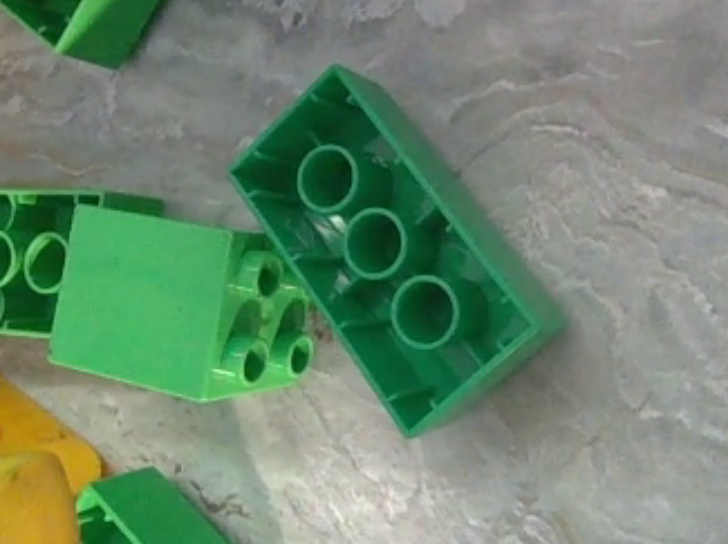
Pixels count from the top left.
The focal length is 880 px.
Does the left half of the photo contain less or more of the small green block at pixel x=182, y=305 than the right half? more
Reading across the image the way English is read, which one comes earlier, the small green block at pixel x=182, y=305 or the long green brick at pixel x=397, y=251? the small green block
